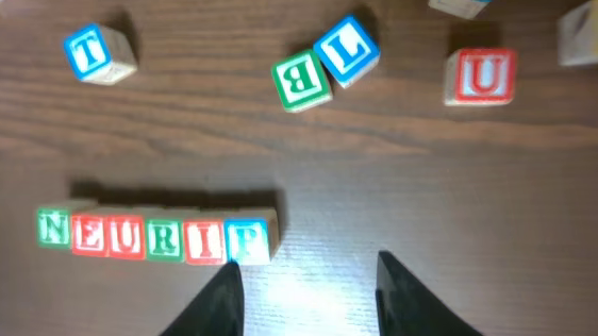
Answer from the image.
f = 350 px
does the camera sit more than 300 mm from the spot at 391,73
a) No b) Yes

a)

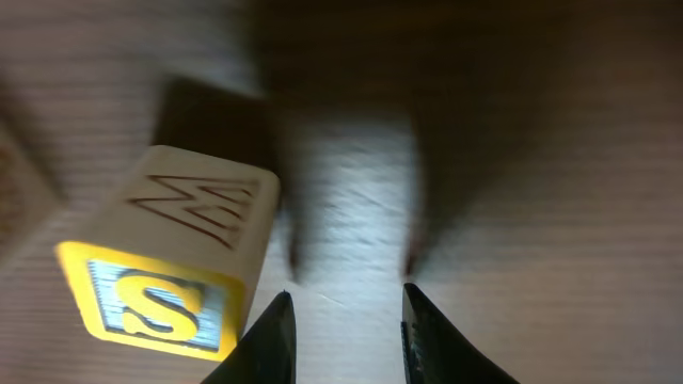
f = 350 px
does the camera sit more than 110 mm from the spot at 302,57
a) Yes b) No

b)

